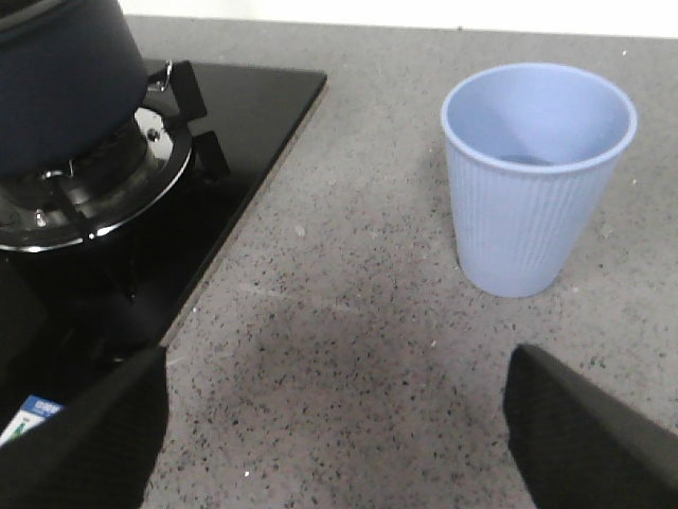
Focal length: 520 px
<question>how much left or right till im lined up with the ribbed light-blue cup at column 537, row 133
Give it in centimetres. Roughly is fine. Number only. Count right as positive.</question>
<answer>11</answer>
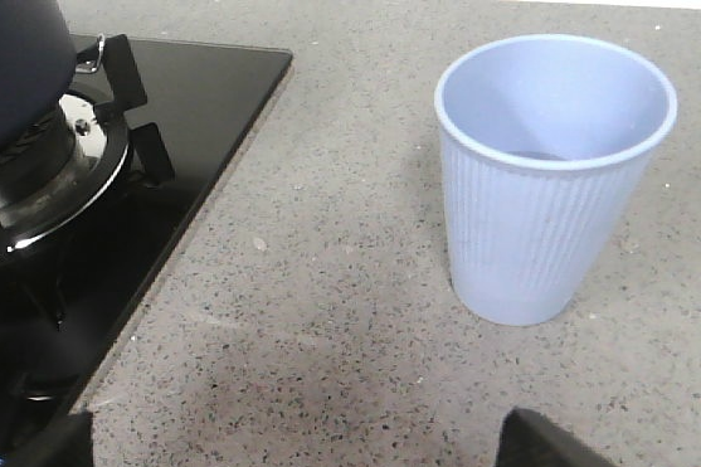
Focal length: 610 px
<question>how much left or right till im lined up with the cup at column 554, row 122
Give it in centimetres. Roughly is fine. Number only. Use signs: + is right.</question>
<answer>11</answer>
